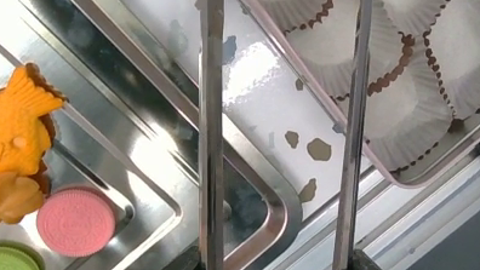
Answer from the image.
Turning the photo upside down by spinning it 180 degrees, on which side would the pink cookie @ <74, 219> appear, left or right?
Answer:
Right
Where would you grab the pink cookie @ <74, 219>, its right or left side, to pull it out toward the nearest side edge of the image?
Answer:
Left
